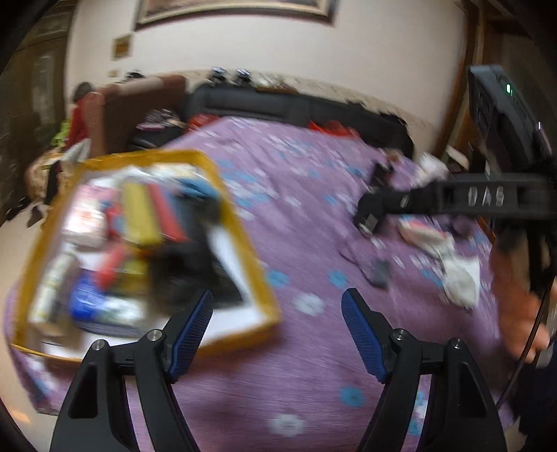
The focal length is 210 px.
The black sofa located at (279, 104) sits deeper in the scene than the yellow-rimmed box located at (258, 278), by 118.3 cm.
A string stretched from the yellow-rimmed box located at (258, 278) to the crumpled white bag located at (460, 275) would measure 30.5 cm.
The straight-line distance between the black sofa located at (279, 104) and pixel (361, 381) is 162.0 cm.
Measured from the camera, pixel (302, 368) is 15.0 cm away.
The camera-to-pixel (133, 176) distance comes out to 25.5 cm.
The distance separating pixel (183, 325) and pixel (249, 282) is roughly 11.7 cm.
